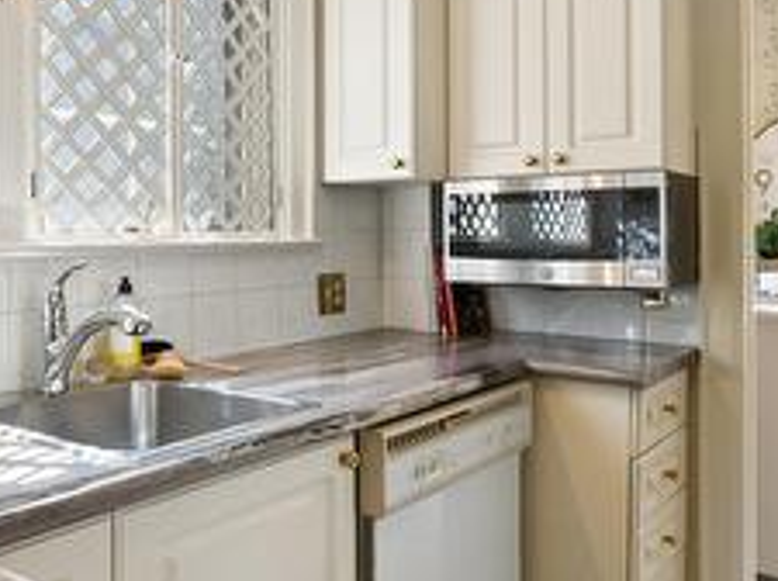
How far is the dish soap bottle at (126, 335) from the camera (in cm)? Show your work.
Edge pixels: (130, 276), (117, 379)
Real size ≈ 22.5 cm
Size in the image = √((130 - 117)² + (379 - 276)²) = 104 px
Focal length ≈ 830 px
Distance from the camera = focal length × real size / size in the image = 830 × 22.5 / 104 = 179.6 cm
